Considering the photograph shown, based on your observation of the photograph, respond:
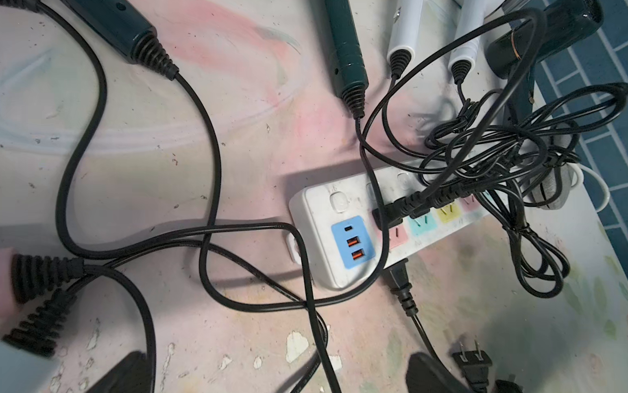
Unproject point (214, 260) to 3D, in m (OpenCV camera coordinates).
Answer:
(-0.073, 0.044, 0.193)

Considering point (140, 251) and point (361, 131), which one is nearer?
point (140, 251)

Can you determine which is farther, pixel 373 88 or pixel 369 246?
pixel 373 88

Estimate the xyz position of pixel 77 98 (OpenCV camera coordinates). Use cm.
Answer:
(-16.7, -6.5, 17.3)

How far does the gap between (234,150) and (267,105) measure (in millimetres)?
58

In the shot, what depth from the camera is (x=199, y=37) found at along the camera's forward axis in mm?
236

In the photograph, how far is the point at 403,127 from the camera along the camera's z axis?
0.342 meters

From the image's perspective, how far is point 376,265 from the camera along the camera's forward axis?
224 millimetres

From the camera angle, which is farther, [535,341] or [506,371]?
[535,341]

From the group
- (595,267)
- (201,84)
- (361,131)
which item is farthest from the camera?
(595,267)

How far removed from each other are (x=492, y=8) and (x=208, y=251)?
56.9 cm

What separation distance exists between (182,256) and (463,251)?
0.300m

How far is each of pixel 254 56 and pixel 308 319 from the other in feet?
0.751

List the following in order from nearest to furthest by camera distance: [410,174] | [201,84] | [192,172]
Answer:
[192,172] → [201,84] → [410,174]

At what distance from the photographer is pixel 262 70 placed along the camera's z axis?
0.262 meters

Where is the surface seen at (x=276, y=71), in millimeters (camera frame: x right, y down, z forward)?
(-39, -117, 270)

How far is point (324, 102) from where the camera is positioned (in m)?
0.291

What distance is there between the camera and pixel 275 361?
7.72 inches

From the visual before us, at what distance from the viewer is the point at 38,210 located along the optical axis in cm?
14.7

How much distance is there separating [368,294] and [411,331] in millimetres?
54

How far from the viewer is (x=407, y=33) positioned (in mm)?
358

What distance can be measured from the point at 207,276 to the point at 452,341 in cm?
24.4

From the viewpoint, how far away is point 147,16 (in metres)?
0.216
